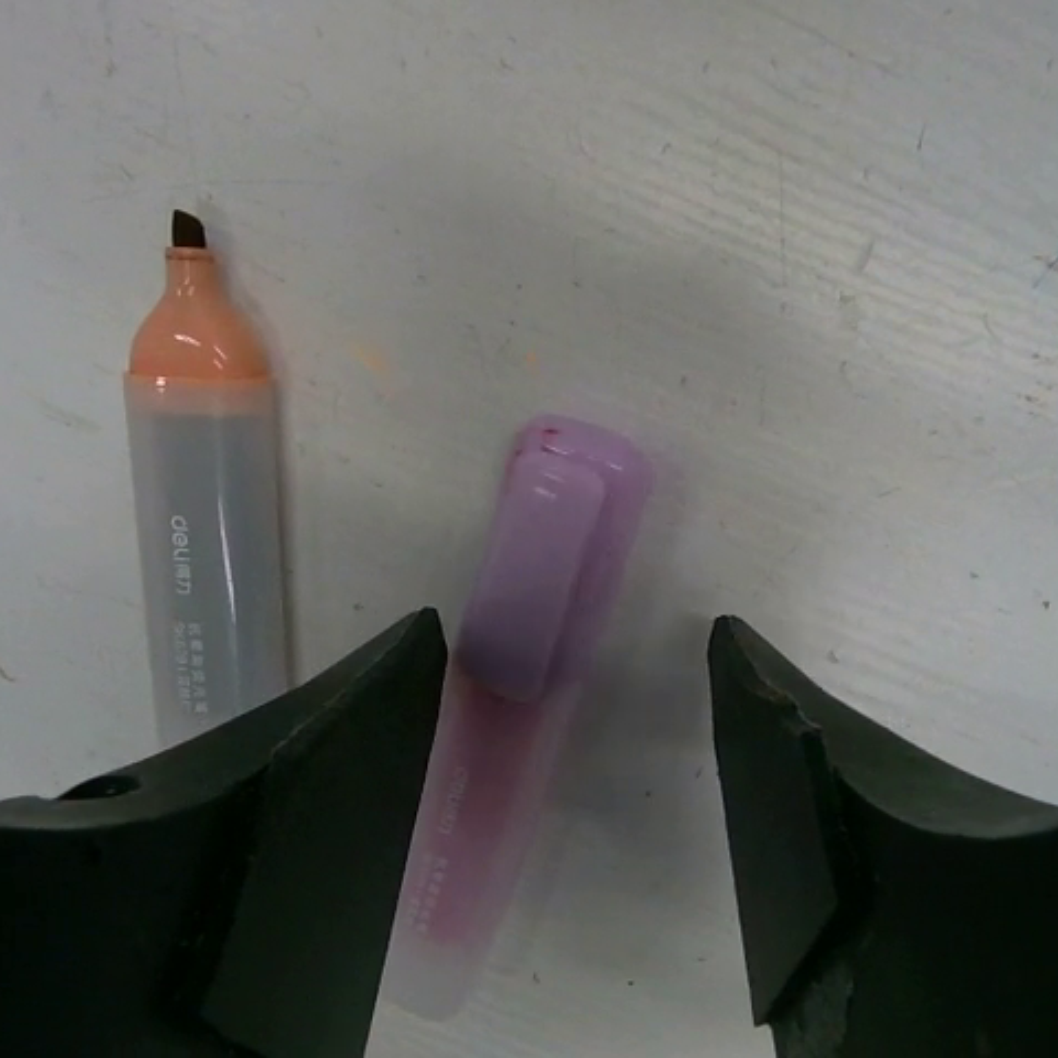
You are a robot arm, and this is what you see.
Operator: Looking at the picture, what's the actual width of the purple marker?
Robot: 2 cm
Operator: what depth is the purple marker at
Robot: 14 cm
